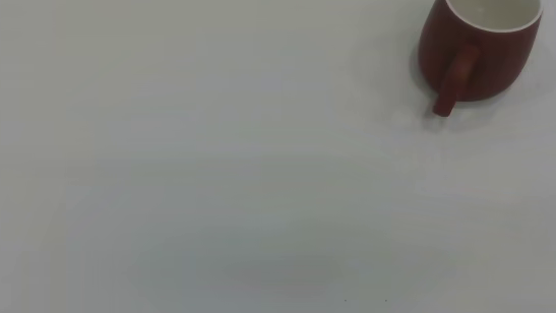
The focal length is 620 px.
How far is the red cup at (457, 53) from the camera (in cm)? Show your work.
Real size ≈ 9.4 cm
Endpoints: (418, 53), (529, 53)
Size in pixels = 529 - 418 = 111 px
Distance from the camera = focal length * real size / size in pixels = 620 * 9.4 / 111 = 52.5 cm
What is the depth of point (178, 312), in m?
0.501
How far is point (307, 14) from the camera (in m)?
0.638
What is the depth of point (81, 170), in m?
0.561
